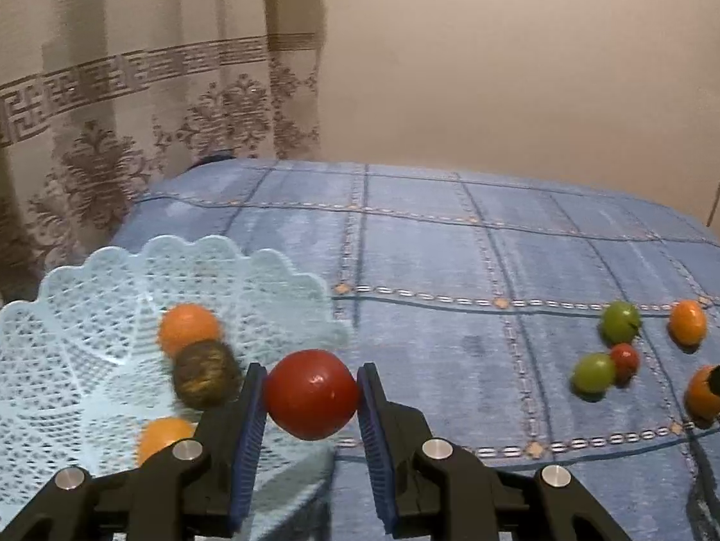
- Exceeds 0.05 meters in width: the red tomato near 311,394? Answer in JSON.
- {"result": false}
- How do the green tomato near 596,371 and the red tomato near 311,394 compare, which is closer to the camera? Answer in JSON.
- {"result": "red tomato"}
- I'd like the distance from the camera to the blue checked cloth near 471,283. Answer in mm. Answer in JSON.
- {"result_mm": 302}
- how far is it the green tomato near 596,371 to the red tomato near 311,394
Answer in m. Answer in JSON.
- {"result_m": 0.204}
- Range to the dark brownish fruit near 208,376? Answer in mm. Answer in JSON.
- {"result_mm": 194}
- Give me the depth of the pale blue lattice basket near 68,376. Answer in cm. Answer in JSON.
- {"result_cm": 21.1}
